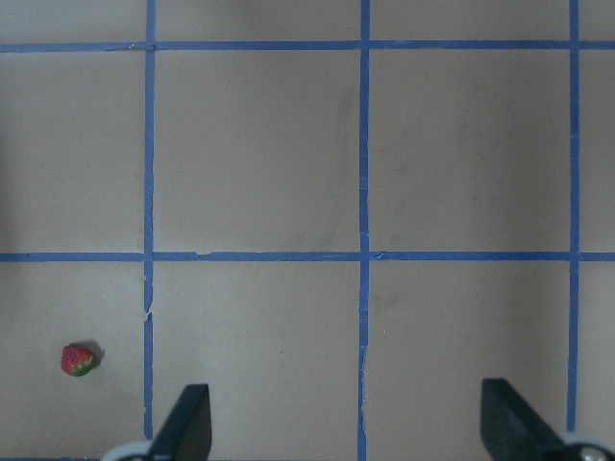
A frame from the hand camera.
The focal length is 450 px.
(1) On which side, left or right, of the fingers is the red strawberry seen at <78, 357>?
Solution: left
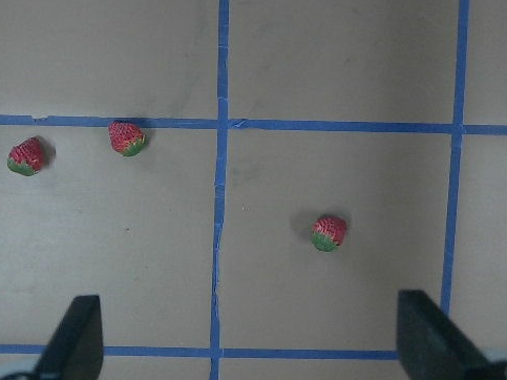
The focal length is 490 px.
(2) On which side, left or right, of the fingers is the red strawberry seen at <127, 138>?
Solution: left
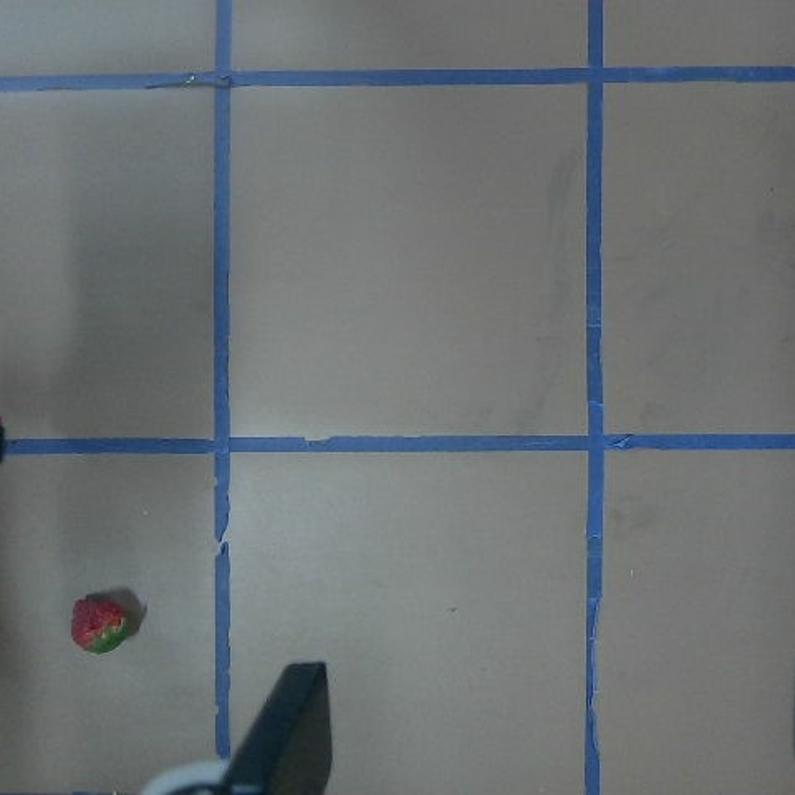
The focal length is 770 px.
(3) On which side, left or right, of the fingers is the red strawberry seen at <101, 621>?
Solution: left
